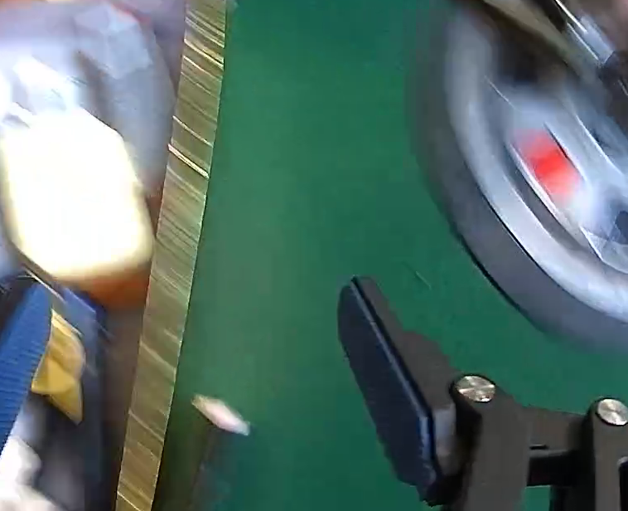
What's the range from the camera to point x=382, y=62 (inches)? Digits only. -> 9.1
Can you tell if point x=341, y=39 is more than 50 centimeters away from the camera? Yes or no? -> No
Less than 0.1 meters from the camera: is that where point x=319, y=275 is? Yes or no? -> No
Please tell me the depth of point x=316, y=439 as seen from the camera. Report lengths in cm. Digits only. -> 19.8
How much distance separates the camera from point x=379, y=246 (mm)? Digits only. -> 213
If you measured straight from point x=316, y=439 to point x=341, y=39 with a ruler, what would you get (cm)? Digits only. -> 18.2
